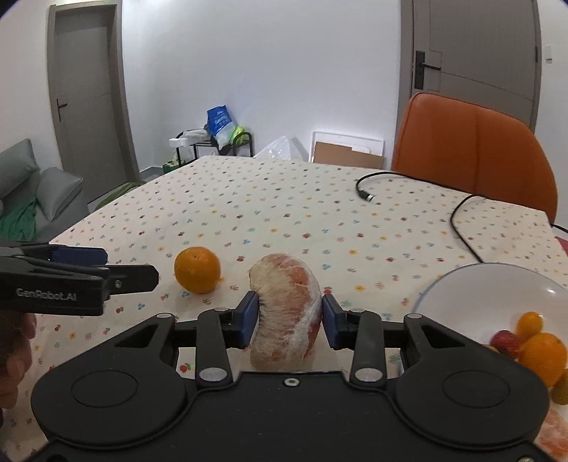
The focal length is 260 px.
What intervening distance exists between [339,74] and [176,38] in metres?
1.468

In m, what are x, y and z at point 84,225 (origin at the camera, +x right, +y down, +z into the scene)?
(-0.311, -0.014, 0.308)

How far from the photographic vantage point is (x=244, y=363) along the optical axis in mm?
147

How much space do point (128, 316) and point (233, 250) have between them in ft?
0.402

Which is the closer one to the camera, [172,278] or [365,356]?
[365,356]

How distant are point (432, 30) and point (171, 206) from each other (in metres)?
1.584

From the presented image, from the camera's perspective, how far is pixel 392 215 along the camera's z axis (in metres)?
0.311

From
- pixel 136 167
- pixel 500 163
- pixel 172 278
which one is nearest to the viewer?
pixel 172 278

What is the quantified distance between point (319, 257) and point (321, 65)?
5.152ft

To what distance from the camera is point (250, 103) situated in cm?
172.0

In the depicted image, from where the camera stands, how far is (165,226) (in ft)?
0.994

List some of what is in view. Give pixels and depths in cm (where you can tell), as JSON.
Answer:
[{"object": "peeled pomelo segment", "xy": [287, 313], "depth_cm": 12.4}, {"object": "orange chair", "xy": [472, 149], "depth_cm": 47.4}, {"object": "white bowl", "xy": [497, 281], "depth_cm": 16.5}, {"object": "black cable", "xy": [452, 220]}]

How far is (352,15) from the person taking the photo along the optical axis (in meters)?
1.137

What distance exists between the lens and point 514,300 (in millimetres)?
157

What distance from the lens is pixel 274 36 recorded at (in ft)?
4.548

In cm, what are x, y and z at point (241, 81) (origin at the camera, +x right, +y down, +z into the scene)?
(-36.5, -109.8, 165.6)

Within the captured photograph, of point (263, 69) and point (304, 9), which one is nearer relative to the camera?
point (304, 9)

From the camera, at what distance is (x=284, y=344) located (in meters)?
0.114
